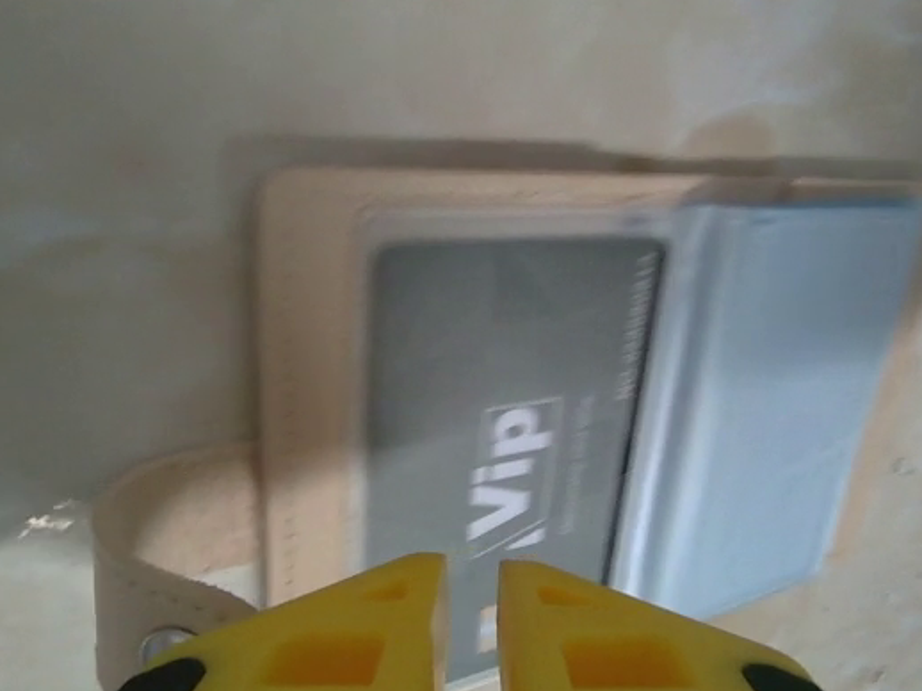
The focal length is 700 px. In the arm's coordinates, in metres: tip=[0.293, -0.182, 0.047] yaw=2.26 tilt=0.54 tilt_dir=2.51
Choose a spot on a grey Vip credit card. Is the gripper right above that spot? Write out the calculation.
Grey Vip credit card: at (499, 383)
Where the gripper would land: (392, 496)
Error right in the picture: about 0.018 m
Error up in the picture: about 0.017 m
Picture right, in the arm's axes = (cos(yaw), sin(yaw)) = (cos(2.26), sin(2.26)) = (-0.636, 0.772)
Picture up, in the arm's axes = (-sin(yaw), cos(yaw)) = (-0.772, -0.636)
Move = error right * picture right + error up * picture up = 0.018 * (-0.636, 0.772) + 0.017 * (-0.772, -0.636) = (-0.025, 0.003) m
Goal = tip + move = (0.293, -0.182) + (-0.025, 0.003) = (0.268, -0.179) m
Distance to move = sqrt((-0.025)^2 + 0.003^2) = 0.025 m
Lined up (within 0.02 m)? 0.025 >= 0.02, so no
